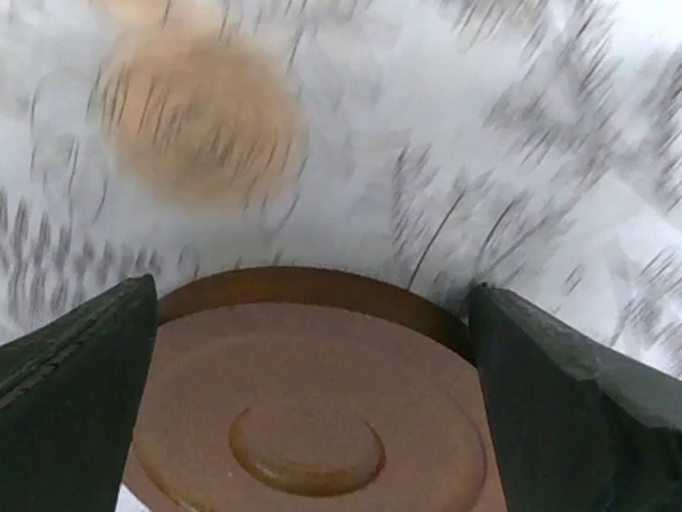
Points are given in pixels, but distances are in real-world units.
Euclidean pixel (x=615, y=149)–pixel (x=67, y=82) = 10.5 centimetres
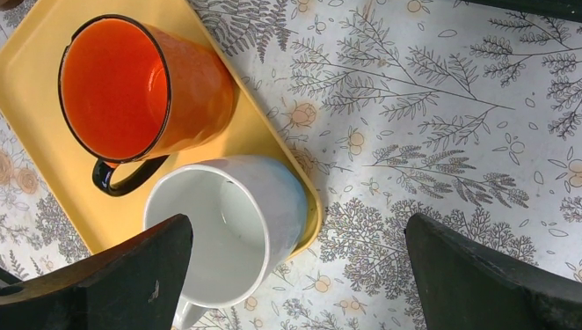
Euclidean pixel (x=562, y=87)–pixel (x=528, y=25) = 4.4 centimetres
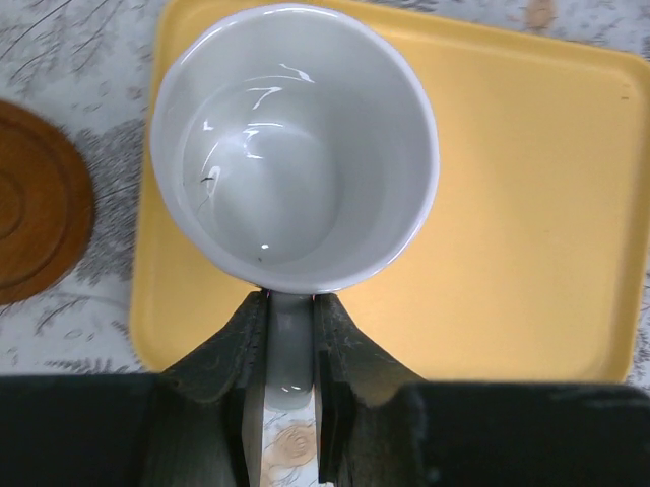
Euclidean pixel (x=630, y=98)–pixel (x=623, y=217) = 7.6 centimetres
